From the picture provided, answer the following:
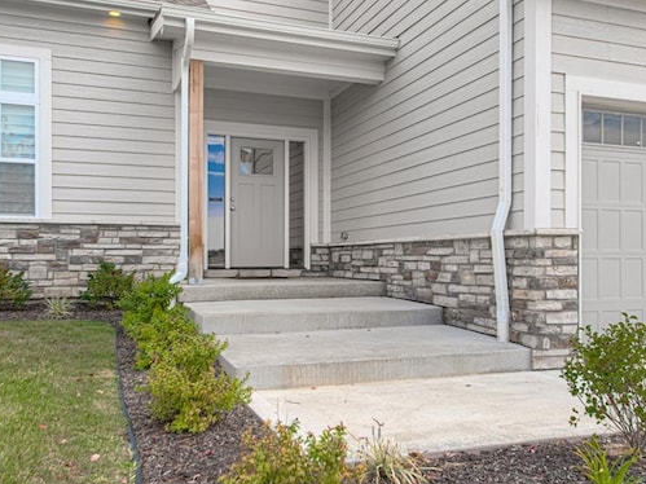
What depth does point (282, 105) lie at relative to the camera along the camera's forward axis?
315 inches

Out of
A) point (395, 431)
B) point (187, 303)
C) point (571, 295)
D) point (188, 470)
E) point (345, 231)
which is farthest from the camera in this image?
point (345, 231)

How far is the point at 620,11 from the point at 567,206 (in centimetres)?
173

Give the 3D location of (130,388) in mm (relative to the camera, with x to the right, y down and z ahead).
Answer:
(-1249, 952, 3639)

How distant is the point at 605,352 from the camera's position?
2499mm

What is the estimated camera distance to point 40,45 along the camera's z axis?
6.45 m

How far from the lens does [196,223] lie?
600 centimetres

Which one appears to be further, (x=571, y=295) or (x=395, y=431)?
(x=571, y=295)

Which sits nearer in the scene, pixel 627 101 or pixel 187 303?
pixel 627 101

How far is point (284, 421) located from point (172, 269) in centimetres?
416

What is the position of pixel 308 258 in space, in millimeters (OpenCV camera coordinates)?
(-204, 232, 8076)

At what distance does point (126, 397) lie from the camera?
11.2 feet

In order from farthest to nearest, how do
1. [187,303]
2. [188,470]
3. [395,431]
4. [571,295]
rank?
[187,303] > [571,295] > [395,431] > [188,470]

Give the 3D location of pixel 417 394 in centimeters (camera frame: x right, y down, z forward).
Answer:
(61, 98, 364)

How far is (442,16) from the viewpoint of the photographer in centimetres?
558

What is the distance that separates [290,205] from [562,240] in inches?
182

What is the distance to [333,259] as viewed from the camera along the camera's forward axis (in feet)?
25.7

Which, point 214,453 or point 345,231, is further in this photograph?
point 345,231

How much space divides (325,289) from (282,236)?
7.34ft

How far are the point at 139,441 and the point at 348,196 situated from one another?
206 inches

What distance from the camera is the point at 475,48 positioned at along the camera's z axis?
502cm

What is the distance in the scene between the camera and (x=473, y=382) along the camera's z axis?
397 cm

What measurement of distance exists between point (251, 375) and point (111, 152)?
4199 millimetres
